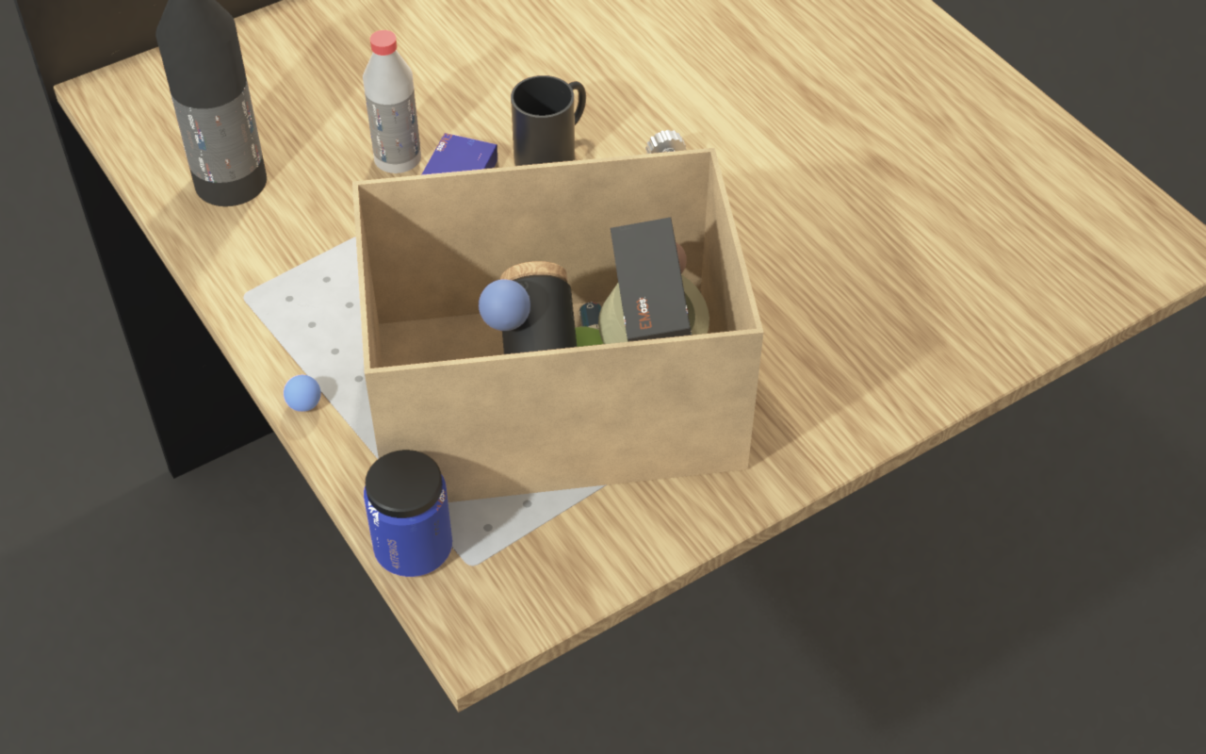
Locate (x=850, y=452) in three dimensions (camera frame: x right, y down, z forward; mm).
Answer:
(264, 81, 1790)

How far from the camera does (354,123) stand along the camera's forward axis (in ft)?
6.948

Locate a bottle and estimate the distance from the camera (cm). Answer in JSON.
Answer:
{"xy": [391, 106], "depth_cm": 197.9}

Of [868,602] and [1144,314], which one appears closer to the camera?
[1144,314]

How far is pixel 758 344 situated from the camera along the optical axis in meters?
1.617

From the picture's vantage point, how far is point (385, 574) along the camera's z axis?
1691 millimetres

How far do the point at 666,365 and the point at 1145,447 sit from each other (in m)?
1.517

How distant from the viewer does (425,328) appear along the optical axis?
6.214 feet

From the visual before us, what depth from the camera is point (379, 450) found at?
1.661m

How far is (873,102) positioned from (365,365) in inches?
34.44

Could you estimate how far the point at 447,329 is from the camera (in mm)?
1893

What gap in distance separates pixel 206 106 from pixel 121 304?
26.37 inches

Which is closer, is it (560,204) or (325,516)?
(560,204)

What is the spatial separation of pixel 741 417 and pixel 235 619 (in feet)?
4.031

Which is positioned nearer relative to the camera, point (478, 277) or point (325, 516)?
point (478, 277)

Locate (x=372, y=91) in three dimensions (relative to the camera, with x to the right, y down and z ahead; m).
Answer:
(-0.270, -0.334, 1.967)

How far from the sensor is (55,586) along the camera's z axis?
8.785ft

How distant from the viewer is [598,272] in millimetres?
1884
